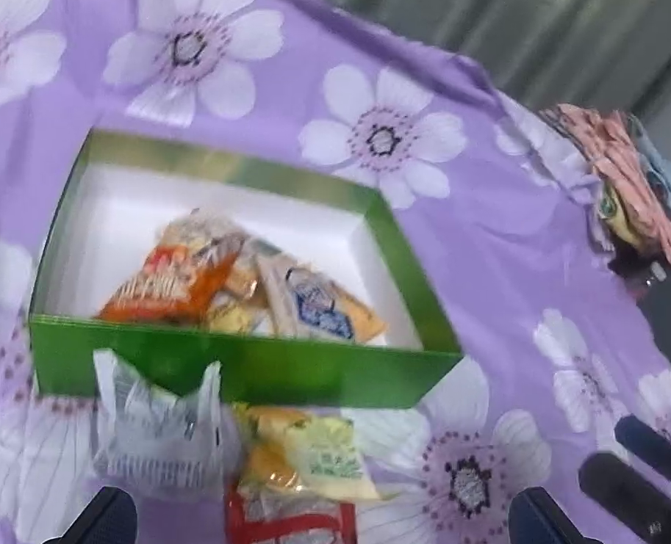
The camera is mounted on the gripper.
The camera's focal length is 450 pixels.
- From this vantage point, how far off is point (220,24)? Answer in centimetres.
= 50.4
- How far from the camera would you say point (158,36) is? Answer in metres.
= 0.469
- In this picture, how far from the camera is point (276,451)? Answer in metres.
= 0.226
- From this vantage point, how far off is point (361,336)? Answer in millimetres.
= 331
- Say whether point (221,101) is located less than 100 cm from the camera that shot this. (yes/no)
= Yes
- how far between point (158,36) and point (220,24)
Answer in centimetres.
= 8.0
